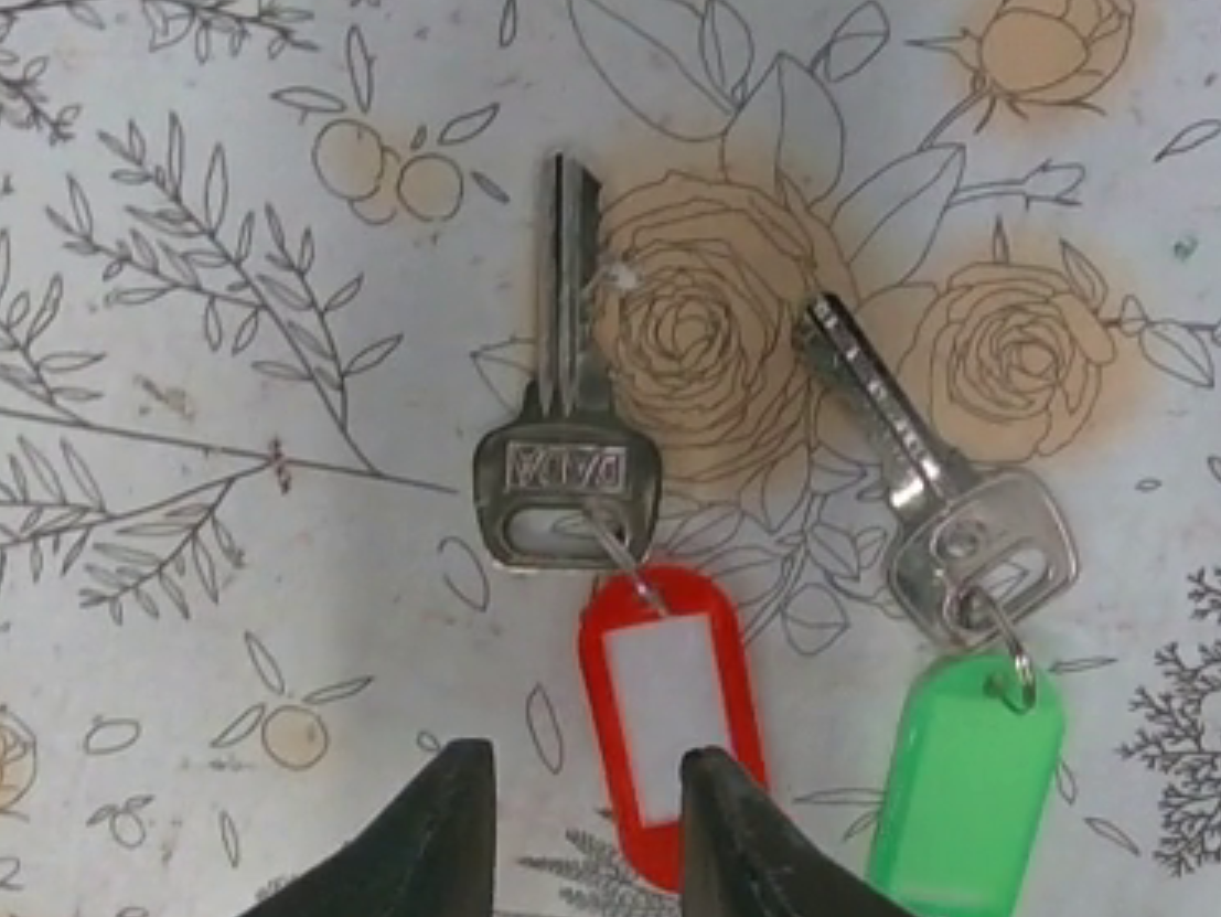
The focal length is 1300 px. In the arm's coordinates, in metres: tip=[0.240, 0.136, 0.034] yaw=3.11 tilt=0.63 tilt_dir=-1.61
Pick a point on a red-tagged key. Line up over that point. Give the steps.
Red-tagged key: pixel (663, 660)
Spot straight below the gripper: (586, 701)
Error right in the image ≈ 0.011 m
Error up in the image ≈ 0.005 m
Image right, in the arm's axes = (cos(yaw), sin(yaw)) = (cos(3.11), sin(3.11)) = (-1.000, 0.032)
Image up, in the arm's axes = (-sin(yaw), cos(yaw)) = (-0.032, -1.000)
Move = error right · image right + error up · image up = 0.011 · (-1.000, 0.032) + 0.005 · (-0.032, -1.000) = (-0.011, -0.005) m
New position = tip + move = (0.240, 0.136) + (-0.011, -0.005) = (0.229, 0.131) m
Distance to move = √((-0.011)² + (-0.005)²) = 0.012 m
Already lined up (within 0.02 m)? 0.012 < 0.02, so yes
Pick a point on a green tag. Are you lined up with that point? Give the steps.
Green tag: pixel (971, 769)
Spot straight below the gripper: (586, 701)
Error right in the image ≈ 0.053 m
Error up in the image ≈ -0.010 m
Image right, in the arm's axes = (cos(yaw), sin(yaw)) = (cos(3.11), sin(3.11)) = (-1.000, 0.032)
Image up, in the arm's axes = (-sin(yaw), cos(yaw)) = (-0.032, -1.000)
Move = error right · image right + error up · image up = 0.053 · (-1.000, 0.032) + (-0.010) · (-0.032, -1.000) = (-0.053, 0.012) m
New position = tip + move = (0.240, 0.136) + (-0.053, 0.012) = (0.187, 0.148) m
Distance to move = √((-0.053)² + 0.012²) = 0.054 m
Lined up (within 0.02 m)? 0.054 ≥ 0.02, so no
